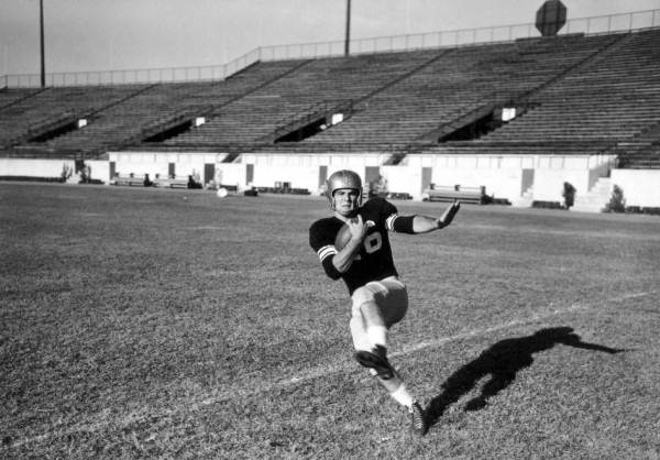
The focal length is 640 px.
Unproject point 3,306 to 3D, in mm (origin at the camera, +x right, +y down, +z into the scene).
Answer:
(-3661, 858, 7211)

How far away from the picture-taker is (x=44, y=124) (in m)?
58.1

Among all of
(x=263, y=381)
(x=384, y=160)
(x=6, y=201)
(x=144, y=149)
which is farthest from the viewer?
(x=144, y=149)

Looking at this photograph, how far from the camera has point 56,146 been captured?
2082 inches

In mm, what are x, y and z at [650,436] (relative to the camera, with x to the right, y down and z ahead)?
(2051, 1319, 4109)

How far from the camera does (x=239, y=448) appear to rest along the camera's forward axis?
12.5ft

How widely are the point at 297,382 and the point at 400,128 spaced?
123ft

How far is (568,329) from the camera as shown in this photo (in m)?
6.82

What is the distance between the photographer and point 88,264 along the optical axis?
10258 mm

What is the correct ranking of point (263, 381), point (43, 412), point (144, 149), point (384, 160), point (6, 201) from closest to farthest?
point (43, 412), point (263, 381), point (6, 201), point (384, 160), point (144, 149)

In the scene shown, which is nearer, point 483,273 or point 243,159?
point 483,273

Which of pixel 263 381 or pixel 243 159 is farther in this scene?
pixel 243 159

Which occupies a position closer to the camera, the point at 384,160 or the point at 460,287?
the point at 460,287

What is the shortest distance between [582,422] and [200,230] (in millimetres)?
12817

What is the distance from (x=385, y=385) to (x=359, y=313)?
19.7 inches

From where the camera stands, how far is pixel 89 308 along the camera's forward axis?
7254 mm

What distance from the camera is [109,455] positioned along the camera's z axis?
3.68 metres

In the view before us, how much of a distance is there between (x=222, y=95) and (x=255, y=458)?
185 ft

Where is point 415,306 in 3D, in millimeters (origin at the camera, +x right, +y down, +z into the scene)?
(1039, 932, 7832)

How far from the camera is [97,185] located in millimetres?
44562

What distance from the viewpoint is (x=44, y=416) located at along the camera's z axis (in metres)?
4.18

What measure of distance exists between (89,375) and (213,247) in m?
8.03

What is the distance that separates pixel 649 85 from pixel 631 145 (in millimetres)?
8065
